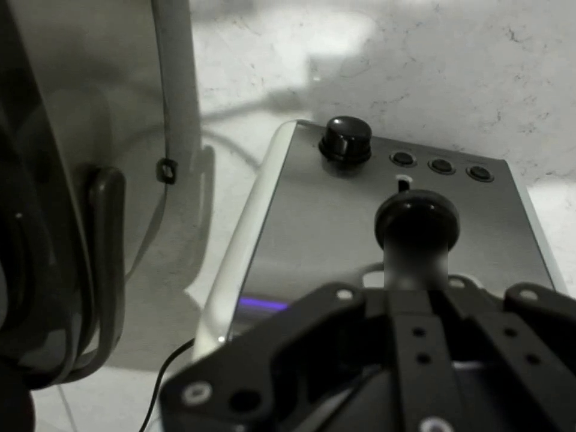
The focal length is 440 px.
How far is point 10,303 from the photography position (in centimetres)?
18.8

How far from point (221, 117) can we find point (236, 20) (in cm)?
6.4

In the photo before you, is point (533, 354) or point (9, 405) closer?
point (533, 354)

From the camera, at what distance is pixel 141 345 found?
504 millimetres

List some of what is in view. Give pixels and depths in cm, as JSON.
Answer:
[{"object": "black dial", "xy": [348, 141], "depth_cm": 22.9}]

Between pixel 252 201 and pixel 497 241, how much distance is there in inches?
4.64

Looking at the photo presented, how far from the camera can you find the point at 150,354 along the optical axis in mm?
515

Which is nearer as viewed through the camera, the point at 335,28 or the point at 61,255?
the point at 61,255

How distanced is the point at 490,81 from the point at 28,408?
321 mm

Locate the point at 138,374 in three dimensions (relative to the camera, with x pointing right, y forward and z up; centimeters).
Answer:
(-17.8, 54.7, -19.1)

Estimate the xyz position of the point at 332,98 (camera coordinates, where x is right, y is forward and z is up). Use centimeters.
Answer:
(2.8, 27.6, 7.4)

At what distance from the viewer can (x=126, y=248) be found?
0.24m

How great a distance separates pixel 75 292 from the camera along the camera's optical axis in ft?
0.69

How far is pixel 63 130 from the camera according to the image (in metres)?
0.17

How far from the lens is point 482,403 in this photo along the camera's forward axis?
0.08m

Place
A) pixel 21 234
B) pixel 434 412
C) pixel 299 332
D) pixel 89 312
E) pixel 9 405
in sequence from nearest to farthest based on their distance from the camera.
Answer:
pixel 434 412 < pixel 299 332 < pixel 21 234 < pixel 89 312 < pixel 9 405

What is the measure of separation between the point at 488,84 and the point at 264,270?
7.15 inches

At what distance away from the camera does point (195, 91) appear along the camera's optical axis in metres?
0.29
